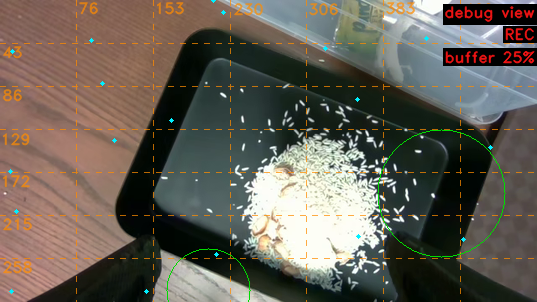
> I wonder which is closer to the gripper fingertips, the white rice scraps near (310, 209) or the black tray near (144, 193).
white rice scraps
